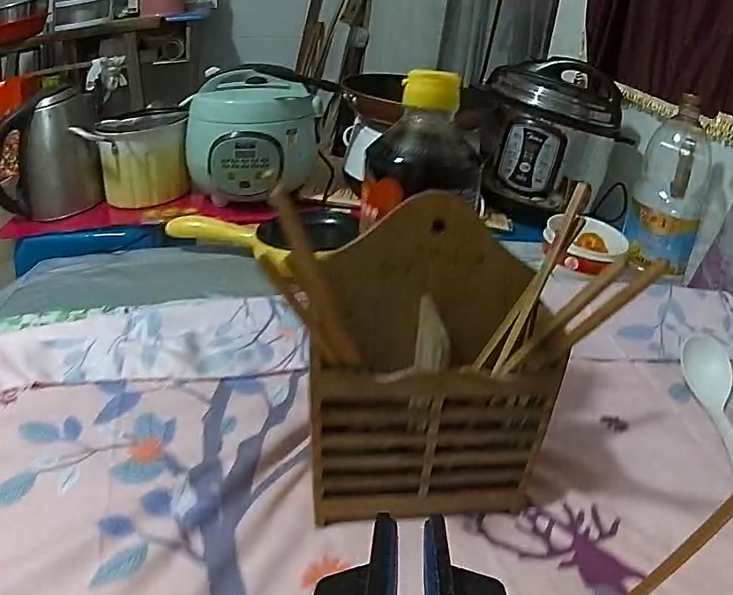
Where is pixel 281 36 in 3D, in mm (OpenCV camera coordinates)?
(-375, -1138, 2140)

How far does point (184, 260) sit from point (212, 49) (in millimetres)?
1770

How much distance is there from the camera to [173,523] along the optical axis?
30.9 cm

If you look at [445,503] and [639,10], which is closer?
[445,503]

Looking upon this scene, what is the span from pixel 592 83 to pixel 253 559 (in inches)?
37.41

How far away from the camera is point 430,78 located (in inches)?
12.22

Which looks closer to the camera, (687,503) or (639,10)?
(687,503)

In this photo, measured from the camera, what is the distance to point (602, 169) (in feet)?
2.93

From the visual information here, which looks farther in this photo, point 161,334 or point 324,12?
point 324,12

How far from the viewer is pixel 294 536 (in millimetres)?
314

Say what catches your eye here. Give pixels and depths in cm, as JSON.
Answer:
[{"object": "soy sauce bottle", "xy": [422, 148], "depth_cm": 32.0}, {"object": "kettle", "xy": [42, 157], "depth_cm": 77.9}, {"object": "pink deer-print cloth", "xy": [56, 589], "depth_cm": 25.3}, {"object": "slatted wooden holder", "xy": [435, 448], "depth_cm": 31.0}]

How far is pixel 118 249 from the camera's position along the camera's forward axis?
79.9 centimetres

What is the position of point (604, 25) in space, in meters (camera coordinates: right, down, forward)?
(0.445, -0.560, 0.904)

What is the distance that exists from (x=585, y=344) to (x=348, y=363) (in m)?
0.35

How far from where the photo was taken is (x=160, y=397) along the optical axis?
0.43m

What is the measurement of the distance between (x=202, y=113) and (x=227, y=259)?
0.26m

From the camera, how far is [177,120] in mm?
822

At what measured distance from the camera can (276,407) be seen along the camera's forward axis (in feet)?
1.39
